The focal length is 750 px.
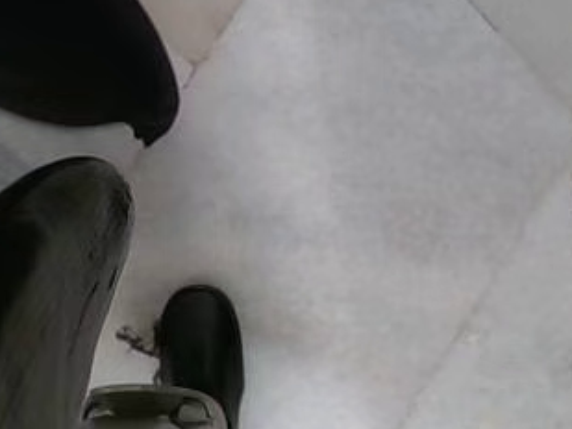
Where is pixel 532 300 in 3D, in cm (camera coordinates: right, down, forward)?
(21.9, 7.6, 67.4)

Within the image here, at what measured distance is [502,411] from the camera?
0.675 meters

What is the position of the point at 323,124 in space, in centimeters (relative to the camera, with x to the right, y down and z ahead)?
(3.3, -8.0, 66.3)

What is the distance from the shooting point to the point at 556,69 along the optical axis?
67.2 centimetres

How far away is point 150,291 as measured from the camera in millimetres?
658

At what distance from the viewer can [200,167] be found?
658mm

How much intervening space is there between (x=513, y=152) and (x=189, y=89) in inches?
11.59

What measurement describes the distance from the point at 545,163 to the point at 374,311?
202 mm

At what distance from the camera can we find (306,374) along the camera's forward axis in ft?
2.185

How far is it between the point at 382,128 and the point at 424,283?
0.468 feet

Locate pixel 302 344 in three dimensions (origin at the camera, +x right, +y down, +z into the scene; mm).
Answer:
(14, 114, 665)

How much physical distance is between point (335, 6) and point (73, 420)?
0.620m

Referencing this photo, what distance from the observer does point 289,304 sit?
66.4cm

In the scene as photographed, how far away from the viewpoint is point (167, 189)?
657 millimetres

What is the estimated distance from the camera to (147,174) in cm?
65.7

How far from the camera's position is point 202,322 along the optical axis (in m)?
0.639

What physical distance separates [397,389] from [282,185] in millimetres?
206

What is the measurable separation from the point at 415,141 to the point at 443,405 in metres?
0.235
